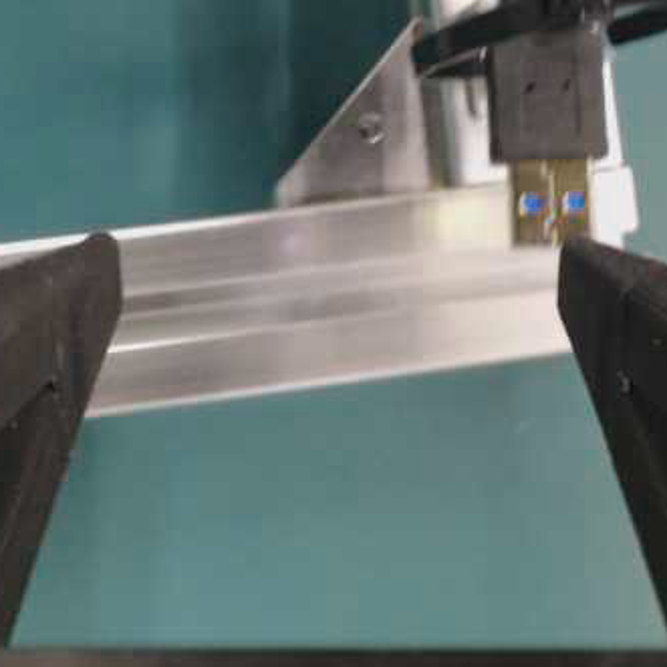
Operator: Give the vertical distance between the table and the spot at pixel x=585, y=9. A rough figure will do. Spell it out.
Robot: ninety-nine millimetres
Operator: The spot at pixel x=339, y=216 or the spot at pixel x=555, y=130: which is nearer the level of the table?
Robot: the spot at pixel x=339, y=216
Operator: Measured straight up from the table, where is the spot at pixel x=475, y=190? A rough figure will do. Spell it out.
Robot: twenty-eight millimetres
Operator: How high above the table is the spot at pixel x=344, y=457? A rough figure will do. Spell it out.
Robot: zero millimetres
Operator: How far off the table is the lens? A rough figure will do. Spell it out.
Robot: two hundred thirty-eight millimetres
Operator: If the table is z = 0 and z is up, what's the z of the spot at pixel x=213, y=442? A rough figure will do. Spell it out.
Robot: zero millimetres
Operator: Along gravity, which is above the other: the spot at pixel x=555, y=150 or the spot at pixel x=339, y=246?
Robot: the spot at pixel x=555, y=150
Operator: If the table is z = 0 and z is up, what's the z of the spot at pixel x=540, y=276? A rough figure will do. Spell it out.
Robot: twenty-seven millimetres
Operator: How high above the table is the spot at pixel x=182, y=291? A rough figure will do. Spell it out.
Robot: twenty-seven millimetres
